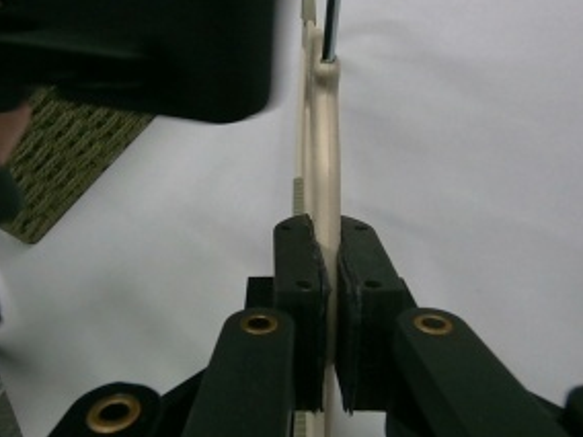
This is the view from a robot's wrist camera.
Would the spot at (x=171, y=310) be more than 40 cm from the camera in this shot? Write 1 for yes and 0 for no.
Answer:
0
